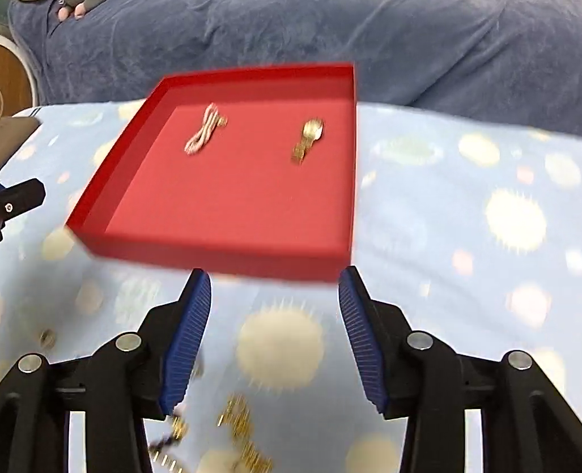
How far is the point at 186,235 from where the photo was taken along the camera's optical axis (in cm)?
30.0

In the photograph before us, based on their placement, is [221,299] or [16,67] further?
[16,67]

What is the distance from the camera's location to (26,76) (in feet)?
2.909

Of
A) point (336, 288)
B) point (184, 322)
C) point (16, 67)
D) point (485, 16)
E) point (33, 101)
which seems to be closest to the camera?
point (184, 322)

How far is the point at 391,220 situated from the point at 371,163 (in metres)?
0.069

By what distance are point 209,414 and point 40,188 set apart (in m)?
0.188

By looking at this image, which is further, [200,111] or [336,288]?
[200,111]

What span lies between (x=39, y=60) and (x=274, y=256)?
4.169 feet

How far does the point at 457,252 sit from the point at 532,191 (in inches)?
4.61

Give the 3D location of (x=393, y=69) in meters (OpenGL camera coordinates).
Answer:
(0.231, 0.360, -0.682)

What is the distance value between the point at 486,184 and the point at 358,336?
265 millimetres

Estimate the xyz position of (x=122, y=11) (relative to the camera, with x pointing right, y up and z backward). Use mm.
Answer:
(-496, 644, -774)

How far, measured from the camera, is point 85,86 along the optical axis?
0.930 metres

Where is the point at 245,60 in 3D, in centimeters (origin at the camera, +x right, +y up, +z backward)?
(-11.0, 42.5, -76.4)

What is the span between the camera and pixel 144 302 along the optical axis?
0.264 meters

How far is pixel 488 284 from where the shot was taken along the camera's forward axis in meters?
0.238

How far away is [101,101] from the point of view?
958mm

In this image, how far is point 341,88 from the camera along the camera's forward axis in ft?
1.209

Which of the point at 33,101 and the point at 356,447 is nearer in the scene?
the point at 356,447

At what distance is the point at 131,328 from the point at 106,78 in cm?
95.8

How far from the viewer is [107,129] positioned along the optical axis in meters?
0.416

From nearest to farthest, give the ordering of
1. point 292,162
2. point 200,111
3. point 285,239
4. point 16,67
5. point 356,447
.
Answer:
point 356,447
point 285,239
point 292,162
point 200,111
point 16,67

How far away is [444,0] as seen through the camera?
57.6 centimetres
